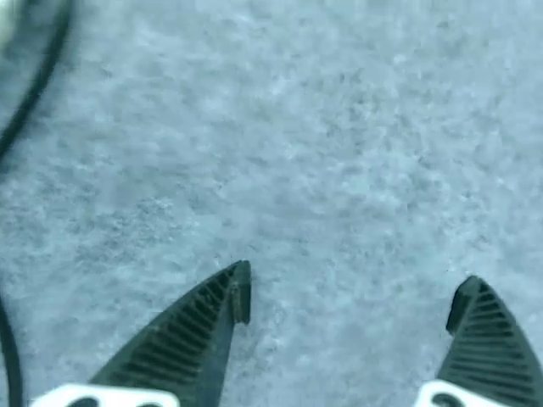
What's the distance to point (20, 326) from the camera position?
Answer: 0.115 meters
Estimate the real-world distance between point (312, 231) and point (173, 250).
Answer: 0.044 meters
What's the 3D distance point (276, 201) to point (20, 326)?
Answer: 0.085 meters
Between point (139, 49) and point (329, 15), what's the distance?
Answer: 0.060 meters
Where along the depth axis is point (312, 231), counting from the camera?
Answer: 0.123 meters
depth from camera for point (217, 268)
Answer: 0.120 meters
